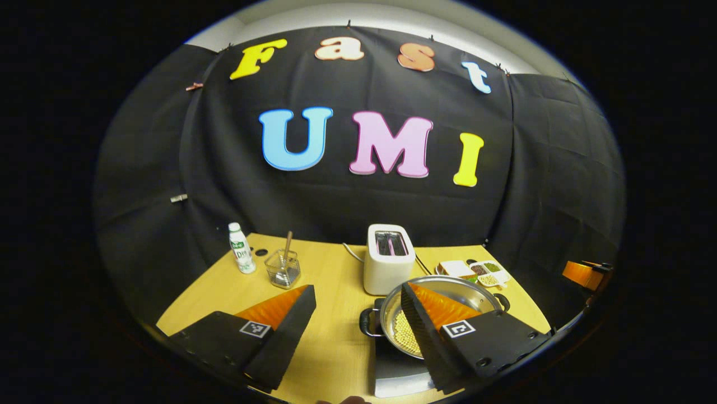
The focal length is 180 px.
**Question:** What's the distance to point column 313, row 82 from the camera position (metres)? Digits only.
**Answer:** 0.599

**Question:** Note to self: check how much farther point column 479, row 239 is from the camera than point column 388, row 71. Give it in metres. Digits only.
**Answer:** 0.337

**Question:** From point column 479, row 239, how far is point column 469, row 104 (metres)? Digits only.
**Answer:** 0.870

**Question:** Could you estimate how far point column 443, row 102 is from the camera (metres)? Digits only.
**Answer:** 0.644

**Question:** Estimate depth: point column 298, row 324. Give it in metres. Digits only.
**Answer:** 0.096

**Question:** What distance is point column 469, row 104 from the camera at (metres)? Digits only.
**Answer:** 0.641

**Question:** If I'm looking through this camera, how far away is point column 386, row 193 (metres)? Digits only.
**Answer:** 0.811

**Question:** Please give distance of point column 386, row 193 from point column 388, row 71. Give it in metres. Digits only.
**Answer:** 0.658

